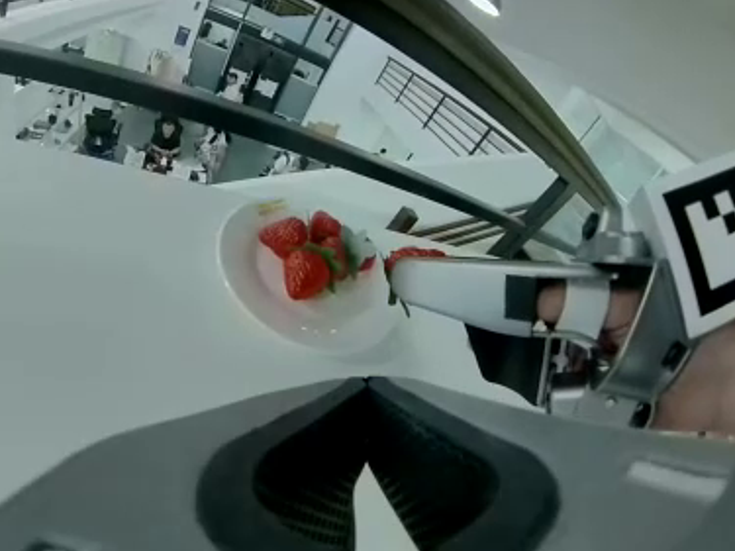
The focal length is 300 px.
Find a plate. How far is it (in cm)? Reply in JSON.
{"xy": [353, 318], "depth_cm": 21.8}
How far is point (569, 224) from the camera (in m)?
4.97
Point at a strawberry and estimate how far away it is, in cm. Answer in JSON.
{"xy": [304, 269], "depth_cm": 19.3}
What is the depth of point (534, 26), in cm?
386.8
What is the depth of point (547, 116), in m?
0.46
